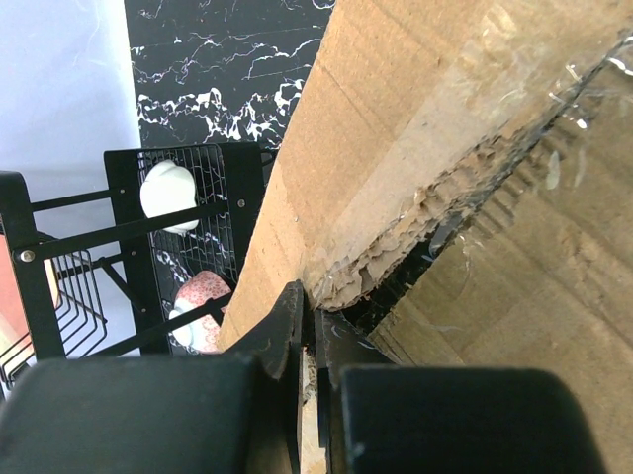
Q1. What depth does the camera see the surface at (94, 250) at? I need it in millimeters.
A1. 564 millimeters.

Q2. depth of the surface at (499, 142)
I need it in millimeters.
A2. It's 74 millimeters away.

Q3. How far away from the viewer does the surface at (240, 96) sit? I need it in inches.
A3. Maybe 17.0 inches.

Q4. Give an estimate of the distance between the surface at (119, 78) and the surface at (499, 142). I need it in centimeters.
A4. roughly 65.2 centimeters

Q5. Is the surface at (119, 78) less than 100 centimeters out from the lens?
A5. Yep

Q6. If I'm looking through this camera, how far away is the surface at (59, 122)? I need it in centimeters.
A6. The camera is 53.7 centimeters from the surface at (59, 122).

